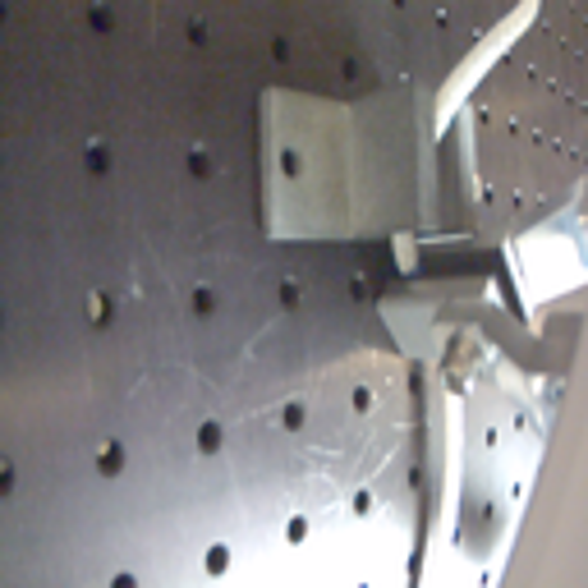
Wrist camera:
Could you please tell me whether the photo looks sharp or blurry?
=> The photo looks rather soft and blurry.
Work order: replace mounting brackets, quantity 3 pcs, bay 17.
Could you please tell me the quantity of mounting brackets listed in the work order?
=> 3 pcs
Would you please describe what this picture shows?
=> It shows a grey metal surface with rows of round holes, a bent metal bracket against it, and other shiny metal parts on the right.
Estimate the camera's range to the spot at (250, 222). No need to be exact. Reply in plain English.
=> From the viewpoint of this photo, the spot at (250, 222) is 12 centimetres away.
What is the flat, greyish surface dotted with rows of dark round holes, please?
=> A perforated metal panel
